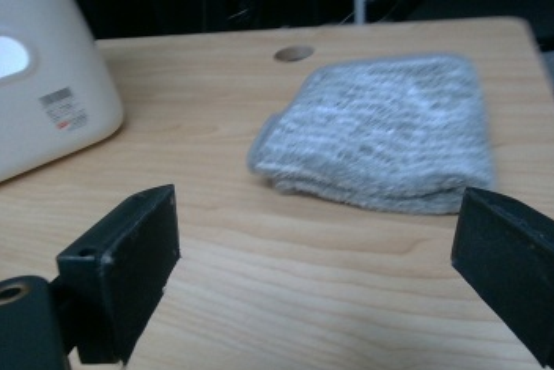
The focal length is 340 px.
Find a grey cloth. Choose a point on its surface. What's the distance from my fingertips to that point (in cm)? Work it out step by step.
Where the fingertips would meet: at (308, 208), depth ≈ 11.2 cm
Grey cloth: at (381, 134), depth ≈ 23.5 cm
Forward = object depth - fingertip depth = 23.5 - 11.2 = 12.3 cm
Right of the fingertips ≈ 6.0 cm
Down from the fingertips ≈ -4.4 cm
Total distance = √(forward² + right² + down²) = √(12.3² + 6.0² + (-4.4)²) = 14.4 cm
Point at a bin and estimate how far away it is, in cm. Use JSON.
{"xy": [19, 95], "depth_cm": 27.0}
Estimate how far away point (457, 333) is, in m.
0.152
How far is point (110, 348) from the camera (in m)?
0.066
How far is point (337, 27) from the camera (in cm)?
45.8
